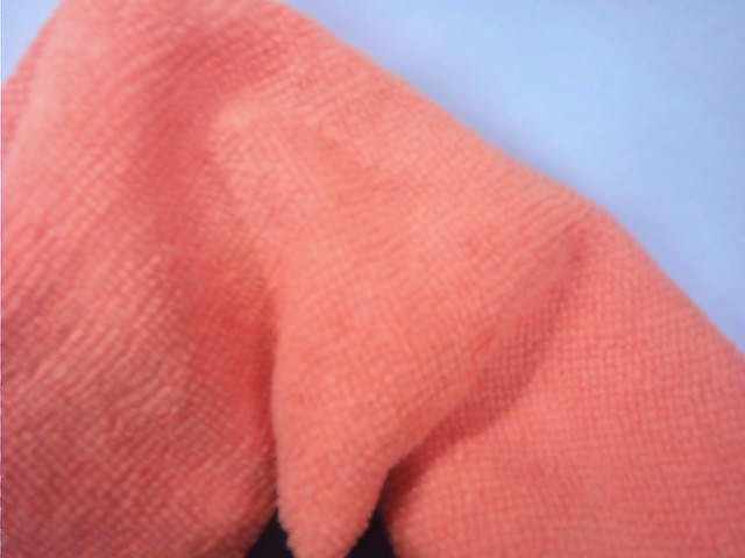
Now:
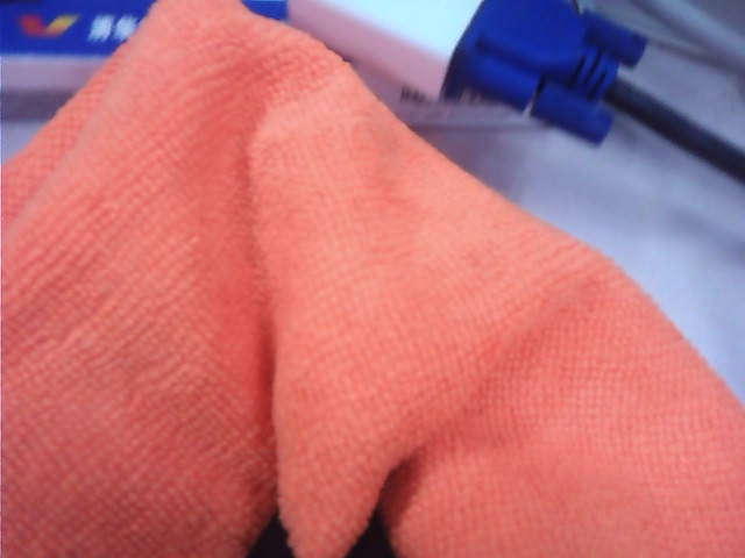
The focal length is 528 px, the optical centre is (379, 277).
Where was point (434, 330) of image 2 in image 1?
moved
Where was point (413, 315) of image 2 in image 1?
moved
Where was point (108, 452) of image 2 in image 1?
moved
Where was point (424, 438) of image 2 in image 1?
moved
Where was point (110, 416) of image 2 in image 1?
moved
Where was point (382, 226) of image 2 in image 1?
moved
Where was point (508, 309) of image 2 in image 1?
moved
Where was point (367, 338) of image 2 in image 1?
moved
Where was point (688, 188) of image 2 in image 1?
out of view
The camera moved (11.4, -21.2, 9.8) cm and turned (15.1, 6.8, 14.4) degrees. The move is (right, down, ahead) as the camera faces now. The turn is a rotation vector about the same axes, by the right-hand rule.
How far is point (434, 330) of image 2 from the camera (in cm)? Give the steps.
Same point in image 1: it moved, so can't triangulate
Depth by eye ≈ 9.1 cm
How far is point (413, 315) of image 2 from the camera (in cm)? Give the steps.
Same point in image 1: it moved, so can't triangulate
Depth by eye ≈ 9.1 cm
